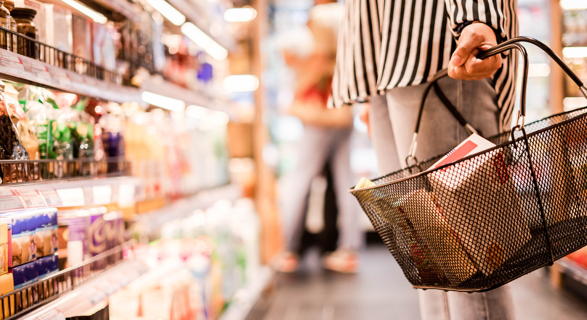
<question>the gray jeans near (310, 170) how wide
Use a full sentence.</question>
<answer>The true width of the gray jeans near (310, 170) is 44.8 cm.</answer>
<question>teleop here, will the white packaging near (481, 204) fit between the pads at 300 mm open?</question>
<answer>Yes.</answer>
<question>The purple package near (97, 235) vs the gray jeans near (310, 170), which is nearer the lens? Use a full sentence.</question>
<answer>The nearer to the camera, of the purple package near (97, 235) and the gray jeans near (310, 170), is the purple package.</answer>
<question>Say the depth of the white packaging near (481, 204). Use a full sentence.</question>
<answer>The camera sees the white packaging near (481, 204) at a depth of 113.0 cm.</answer>
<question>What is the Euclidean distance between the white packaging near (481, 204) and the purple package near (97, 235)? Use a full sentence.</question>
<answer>From the white packaging near (481, 204) to the purple package near (97, 235) it is 93.2 cm.</answer>
